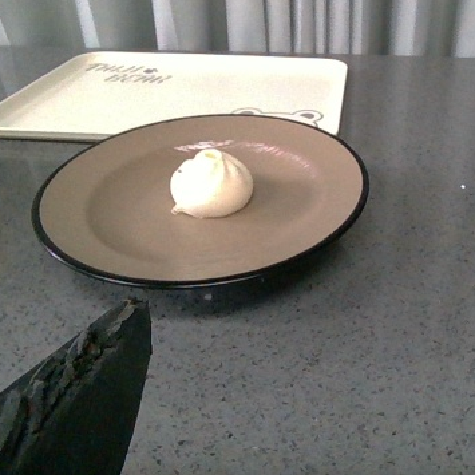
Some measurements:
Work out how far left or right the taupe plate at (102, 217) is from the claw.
Left: 0.152 m
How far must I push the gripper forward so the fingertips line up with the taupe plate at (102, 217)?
Around 0.229 m
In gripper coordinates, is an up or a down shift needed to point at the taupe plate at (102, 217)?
Down
